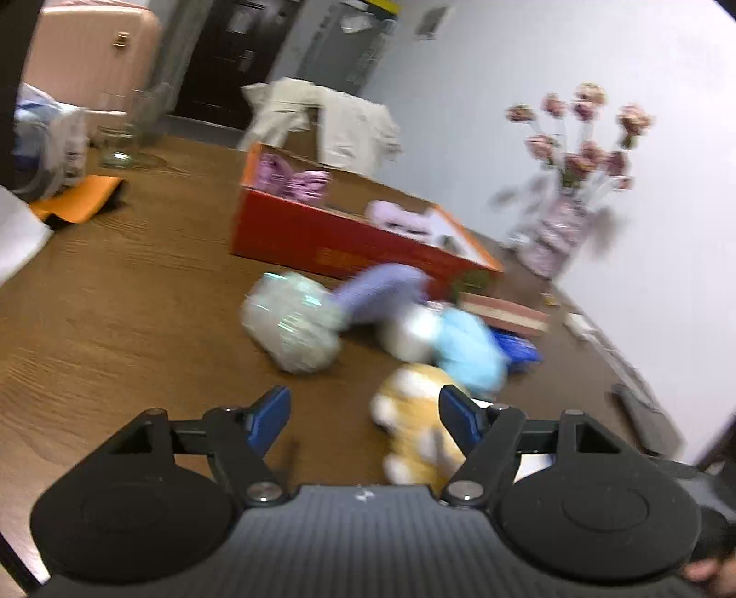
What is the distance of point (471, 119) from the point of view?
134.7 cm

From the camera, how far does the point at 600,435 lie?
2.98 inches

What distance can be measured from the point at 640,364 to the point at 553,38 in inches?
49.32

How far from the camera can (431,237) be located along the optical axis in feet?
1.833

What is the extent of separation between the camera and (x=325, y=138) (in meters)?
1.107

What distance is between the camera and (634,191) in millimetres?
689

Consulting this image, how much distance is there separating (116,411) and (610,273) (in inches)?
39.87

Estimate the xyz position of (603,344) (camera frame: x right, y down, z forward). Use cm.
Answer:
(56.1, 9.0, 66.9)

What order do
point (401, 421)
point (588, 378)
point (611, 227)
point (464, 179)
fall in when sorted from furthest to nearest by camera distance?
point (464, 179)
point (611, 227)
point (588, 378)
point (401, 421)

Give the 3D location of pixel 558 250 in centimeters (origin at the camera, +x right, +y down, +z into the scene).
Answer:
(52.7, -15.3, 83.0)

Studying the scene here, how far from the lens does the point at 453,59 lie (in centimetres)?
150.9

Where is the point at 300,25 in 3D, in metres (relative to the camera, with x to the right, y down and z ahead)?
(-0.855, -3.642, 3.291)

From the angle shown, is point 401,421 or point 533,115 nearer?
point 401,421

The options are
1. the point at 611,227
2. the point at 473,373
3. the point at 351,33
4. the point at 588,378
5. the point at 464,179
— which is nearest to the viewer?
the point at 473,373

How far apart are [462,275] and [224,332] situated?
0.282m

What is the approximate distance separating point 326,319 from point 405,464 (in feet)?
0.343

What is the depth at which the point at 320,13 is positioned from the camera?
322.5cm

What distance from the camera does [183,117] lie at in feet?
11.745

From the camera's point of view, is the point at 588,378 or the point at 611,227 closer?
the point at 588,378

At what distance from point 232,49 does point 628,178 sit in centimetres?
465.3

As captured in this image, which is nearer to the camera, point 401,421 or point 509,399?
point 401,421

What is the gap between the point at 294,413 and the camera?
0.208 m

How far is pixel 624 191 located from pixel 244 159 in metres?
0.960
